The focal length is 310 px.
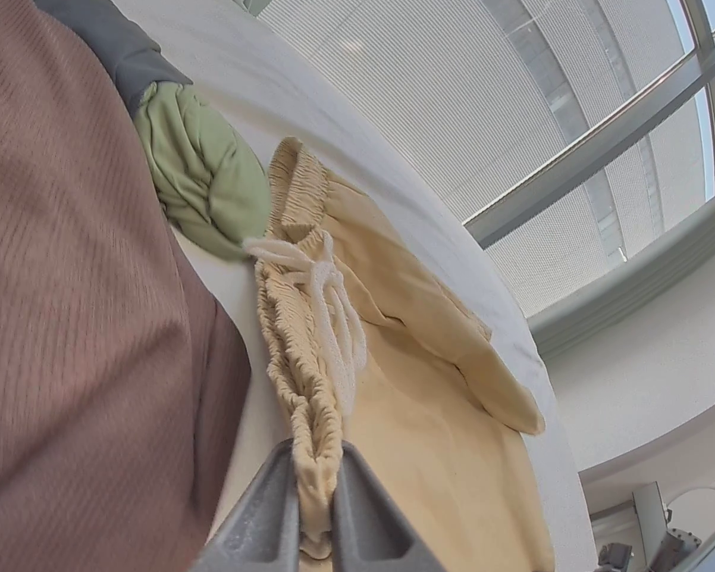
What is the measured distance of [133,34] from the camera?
13.4 cm

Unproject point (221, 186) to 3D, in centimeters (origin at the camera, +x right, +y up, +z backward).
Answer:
(-8.0, 6.0, -16.8)

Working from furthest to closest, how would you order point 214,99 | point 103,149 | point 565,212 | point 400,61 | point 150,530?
point 565,212
point 400,61
point 214,99
point 103,149
point 150,530

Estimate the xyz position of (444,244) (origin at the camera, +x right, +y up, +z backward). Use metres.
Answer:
(0.201, 0.095, -0.709)

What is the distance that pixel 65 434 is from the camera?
59 mm

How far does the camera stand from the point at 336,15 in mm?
854

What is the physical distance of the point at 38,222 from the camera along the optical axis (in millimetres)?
67

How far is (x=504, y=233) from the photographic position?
4.575 feet

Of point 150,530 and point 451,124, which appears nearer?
point 150,530

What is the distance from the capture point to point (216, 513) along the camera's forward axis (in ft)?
0.351

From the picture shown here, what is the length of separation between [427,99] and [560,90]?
597 millimetres

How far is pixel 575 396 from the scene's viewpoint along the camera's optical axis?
5.580ft

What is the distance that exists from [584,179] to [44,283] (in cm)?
165.9

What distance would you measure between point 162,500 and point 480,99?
4.673ft

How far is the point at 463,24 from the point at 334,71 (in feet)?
1.677

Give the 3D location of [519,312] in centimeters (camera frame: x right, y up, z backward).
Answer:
(73.6, -12.0, -133.8)

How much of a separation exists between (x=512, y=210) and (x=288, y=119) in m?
1.280

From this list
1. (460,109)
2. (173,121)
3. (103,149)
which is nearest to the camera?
(103,149)

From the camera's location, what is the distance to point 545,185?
1.274 metres

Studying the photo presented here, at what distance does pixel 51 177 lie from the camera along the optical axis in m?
0.074

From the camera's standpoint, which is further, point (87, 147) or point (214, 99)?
point (214, 99)

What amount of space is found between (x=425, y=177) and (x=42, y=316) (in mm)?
1416

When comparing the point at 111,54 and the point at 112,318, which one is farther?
the point at 111,54
